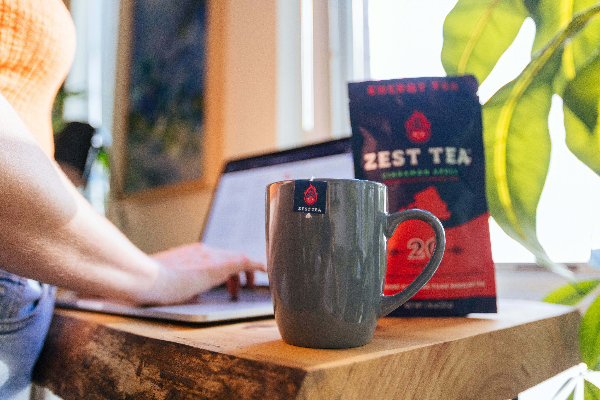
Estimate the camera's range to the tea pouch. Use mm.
approx. 417 millimetres

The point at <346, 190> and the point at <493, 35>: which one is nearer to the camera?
the point at <346, 190>

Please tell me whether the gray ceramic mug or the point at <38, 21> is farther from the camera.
the point at <38, 21>

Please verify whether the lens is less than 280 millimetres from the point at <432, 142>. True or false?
false

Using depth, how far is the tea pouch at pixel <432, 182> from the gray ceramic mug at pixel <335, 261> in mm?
approx. 143 millimetres

